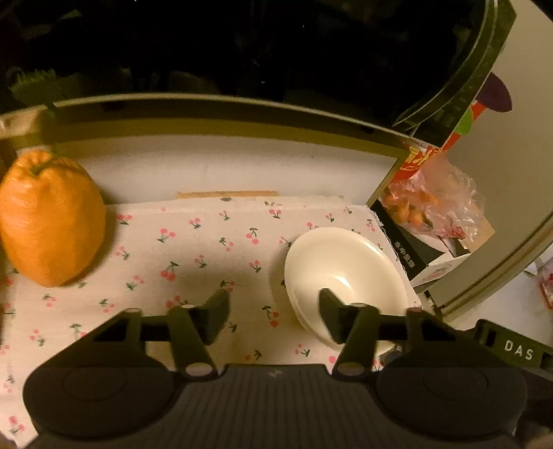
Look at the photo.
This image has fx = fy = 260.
- the surface at [408, 248] camera range (cm): 46
- the surface at [436, 196] camera range (cm): 45
- the surface at [347, 286] camera range (cm): 23
- the surface at [354, 280] camera range (cm): 23
- the surface at [344, 283] camera range (cm): 23
- the surface at [262, 353] camera range (cm): 18
- distance from the surface at [436, 196] to the surface at [262, 353] (cm): 47
- the surface at [168, 123] depth (cm): 19
